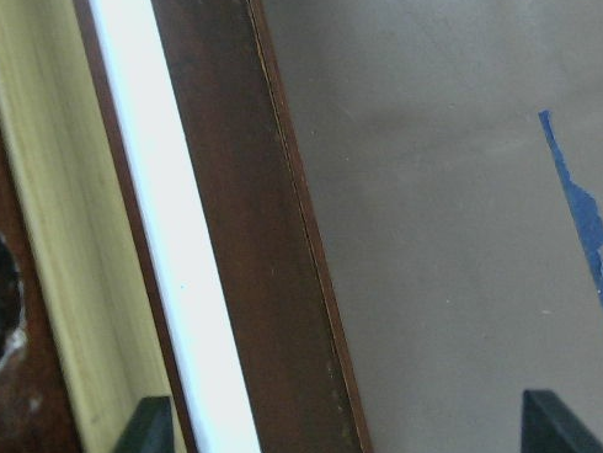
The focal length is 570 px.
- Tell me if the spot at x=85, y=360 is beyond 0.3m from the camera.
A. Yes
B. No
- B
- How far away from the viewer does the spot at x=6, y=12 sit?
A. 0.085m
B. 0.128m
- B
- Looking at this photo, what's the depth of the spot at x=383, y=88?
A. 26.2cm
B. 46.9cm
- A
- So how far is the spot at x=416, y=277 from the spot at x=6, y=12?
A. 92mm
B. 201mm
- B
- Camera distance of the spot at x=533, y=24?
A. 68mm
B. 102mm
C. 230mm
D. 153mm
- C
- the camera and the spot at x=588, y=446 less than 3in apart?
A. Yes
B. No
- B
